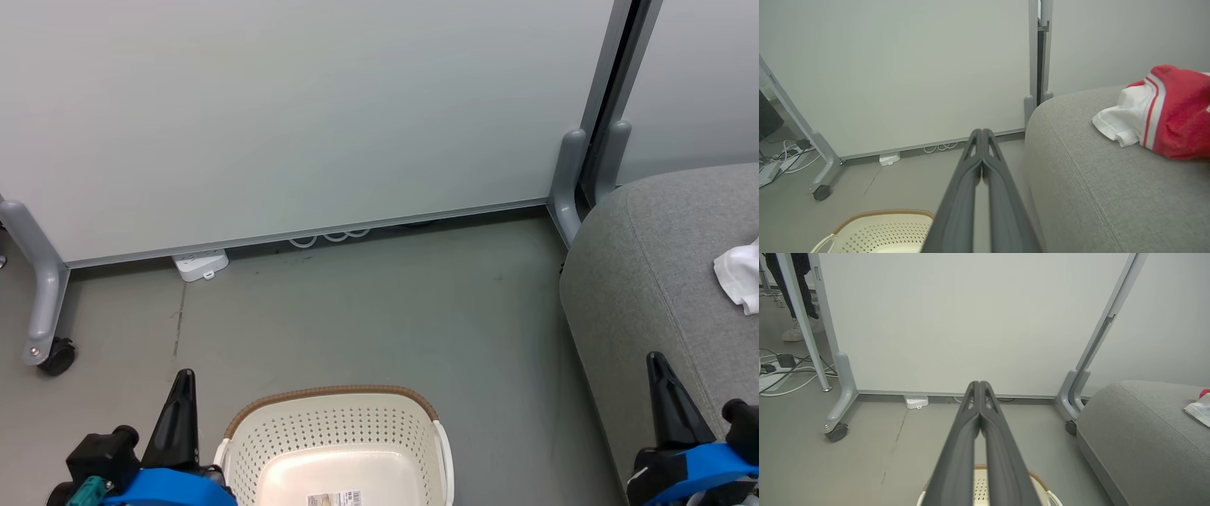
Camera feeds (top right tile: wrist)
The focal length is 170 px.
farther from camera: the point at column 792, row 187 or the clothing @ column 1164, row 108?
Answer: point at column 792, row 187
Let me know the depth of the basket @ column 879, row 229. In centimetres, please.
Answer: 47.0
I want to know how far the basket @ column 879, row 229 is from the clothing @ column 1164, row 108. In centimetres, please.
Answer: 65.8
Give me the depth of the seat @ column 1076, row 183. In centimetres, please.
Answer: 24.3
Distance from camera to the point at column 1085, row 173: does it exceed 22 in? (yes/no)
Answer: no
